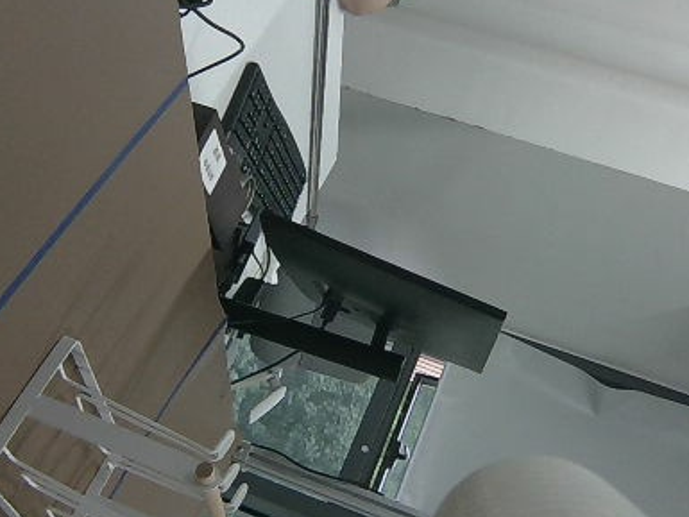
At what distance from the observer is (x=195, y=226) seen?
2.960ft

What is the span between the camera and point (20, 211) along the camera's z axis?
1.939 feet

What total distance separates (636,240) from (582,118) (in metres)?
0.394

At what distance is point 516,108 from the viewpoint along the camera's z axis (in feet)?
7.795

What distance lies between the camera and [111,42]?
2.061 feet

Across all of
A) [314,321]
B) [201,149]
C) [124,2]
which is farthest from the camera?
[314,321]

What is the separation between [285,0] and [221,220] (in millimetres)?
370

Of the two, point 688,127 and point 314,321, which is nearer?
point 314,321

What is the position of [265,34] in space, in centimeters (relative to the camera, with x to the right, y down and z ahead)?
(-11.3, -32.1, 119.0)

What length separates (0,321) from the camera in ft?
2.008

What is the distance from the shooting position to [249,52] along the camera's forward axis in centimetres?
115.5

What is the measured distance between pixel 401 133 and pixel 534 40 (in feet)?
1.626

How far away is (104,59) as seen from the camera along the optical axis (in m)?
0.628

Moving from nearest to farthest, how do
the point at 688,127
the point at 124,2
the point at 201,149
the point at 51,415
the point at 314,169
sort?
the point at 124,2
the point at 51,415
the point at 201,149
the point at 314,169
the point at 688,127

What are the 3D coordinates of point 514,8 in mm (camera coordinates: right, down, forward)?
(511, -753, 2478)

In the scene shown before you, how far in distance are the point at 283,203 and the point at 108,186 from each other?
0.782m

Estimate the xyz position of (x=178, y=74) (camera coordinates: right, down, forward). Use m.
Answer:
(-0.149, -0.165, 0.746)

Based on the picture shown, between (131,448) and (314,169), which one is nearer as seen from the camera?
(131,448)

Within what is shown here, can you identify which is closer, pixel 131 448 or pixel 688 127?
pixel 131 448

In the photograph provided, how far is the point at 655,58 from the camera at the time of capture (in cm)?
237.4

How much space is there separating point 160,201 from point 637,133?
6.098ft

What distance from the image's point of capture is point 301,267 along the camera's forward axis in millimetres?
1131

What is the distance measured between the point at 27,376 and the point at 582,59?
2.158 m
